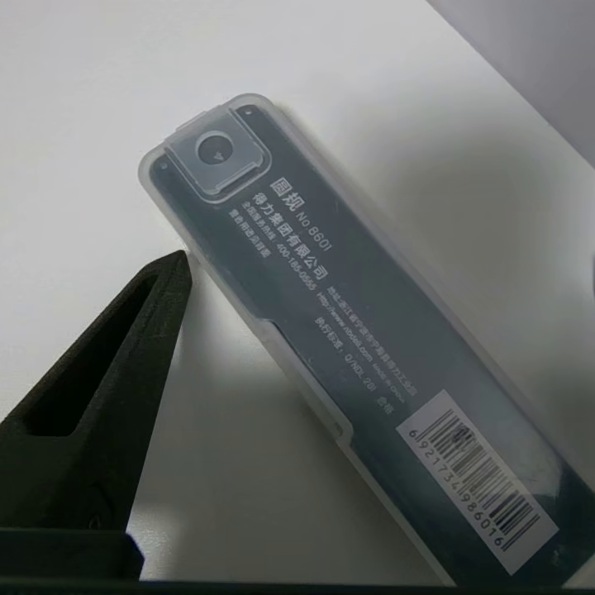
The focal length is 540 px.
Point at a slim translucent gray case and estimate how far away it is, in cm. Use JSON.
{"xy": [499, 513], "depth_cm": 9.7}
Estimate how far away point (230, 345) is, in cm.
13.1
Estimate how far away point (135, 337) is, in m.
0.10
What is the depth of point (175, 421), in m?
0.12
